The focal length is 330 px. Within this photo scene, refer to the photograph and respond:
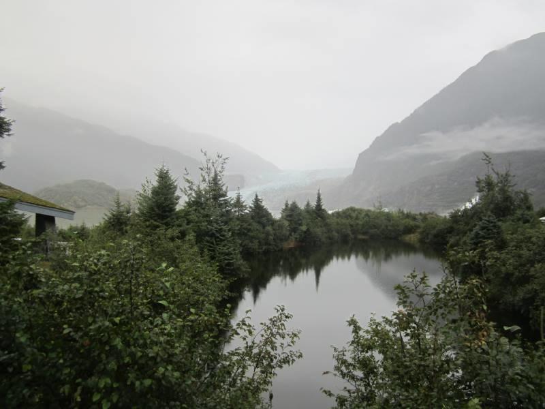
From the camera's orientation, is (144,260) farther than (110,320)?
Yes

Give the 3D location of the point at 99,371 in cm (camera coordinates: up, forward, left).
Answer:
(-161, 315, 166)

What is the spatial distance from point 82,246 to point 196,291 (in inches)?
237

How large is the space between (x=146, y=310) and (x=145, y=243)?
12035mm

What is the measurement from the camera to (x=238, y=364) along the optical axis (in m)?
5.23

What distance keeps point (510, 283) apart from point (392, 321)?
1595cm

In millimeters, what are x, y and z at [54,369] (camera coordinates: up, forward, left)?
(-1467, 2922, 1941)

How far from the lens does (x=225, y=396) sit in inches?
188

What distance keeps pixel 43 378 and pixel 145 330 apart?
908 millimetres

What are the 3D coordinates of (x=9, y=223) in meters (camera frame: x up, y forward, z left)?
(-0.43, 7.24, 5.80)

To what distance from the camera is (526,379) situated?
3.57m

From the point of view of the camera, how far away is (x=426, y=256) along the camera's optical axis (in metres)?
43.3

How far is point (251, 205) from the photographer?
4319cm

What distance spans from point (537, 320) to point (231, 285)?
17841 mm

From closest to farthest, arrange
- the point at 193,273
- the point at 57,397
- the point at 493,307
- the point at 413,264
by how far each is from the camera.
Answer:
the point at 57,397, the point at 193,273, the point at 493,307, the point at 413,264

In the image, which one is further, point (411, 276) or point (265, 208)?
point (265, 208)

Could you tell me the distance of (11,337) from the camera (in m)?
2.84

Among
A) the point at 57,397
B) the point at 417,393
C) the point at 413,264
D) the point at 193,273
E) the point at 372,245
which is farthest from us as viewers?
the point at 372,245

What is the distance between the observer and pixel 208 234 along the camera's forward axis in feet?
79.4

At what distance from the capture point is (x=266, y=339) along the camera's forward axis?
6332 millimetres

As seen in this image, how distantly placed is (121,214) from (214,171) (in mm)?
9511

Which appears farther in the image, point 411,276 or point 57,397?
point 411,276

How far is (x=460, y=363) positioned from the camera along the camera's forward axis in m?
3.80
